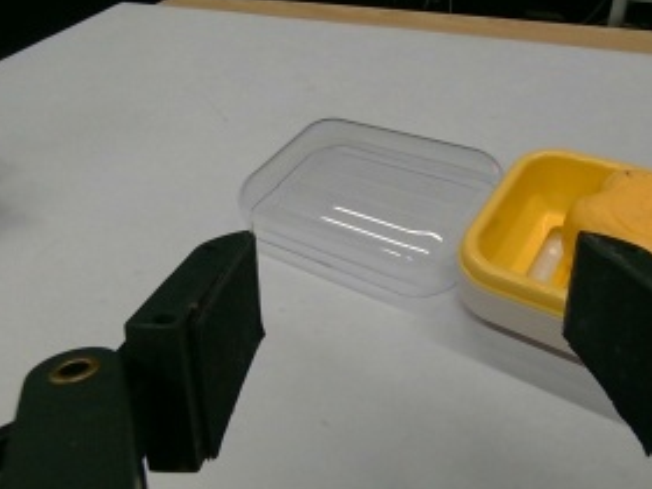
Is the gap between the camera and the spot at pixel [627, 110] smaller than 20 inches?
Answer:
yes
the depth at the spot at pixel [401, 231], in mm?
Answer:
roughly 267 millimeters
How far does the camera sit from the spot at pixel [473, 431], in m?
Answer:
roughly 0.184 meters
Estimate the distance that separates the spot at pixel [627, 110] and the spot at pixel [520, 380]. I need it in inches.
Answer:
roughly 8.5 inches
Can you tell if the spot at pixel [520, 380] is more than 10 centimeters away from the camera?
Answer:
yes
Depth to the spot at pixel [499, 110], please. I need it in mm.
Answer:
roughly 333 millimeters
